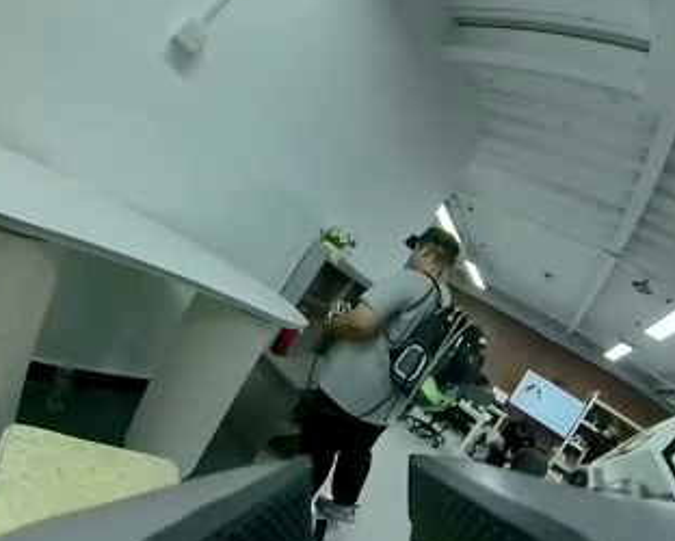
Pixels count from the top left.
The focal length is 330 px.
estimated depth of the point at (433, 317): 127.0 centimeters
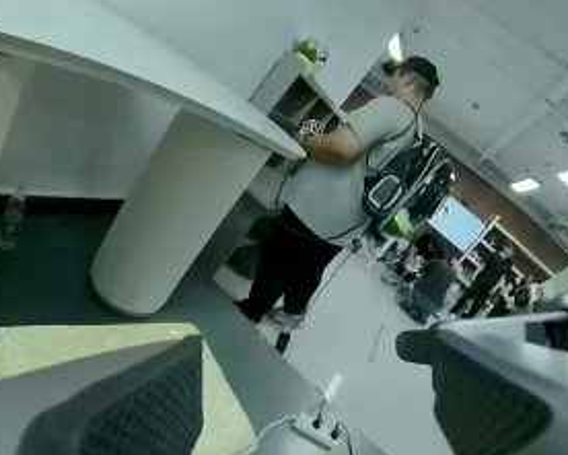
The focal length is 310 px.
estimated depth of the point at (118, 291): 93.6 centimeters
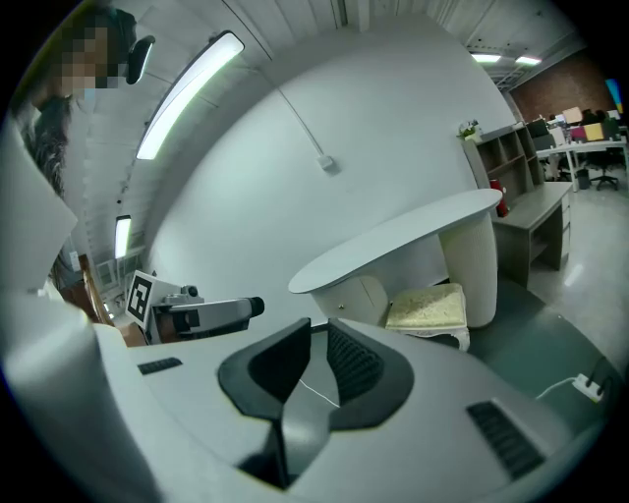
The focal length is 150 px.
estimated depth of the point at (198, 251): 155.9 centimeters
